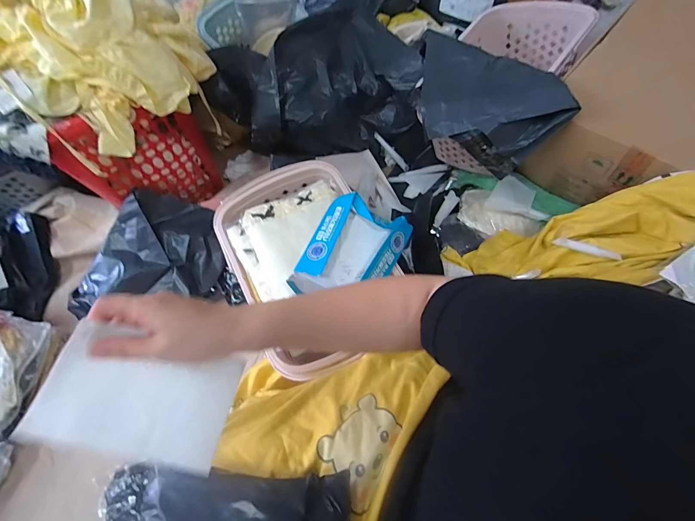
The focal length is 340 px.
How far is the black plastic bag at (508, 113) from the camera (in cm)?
80.6
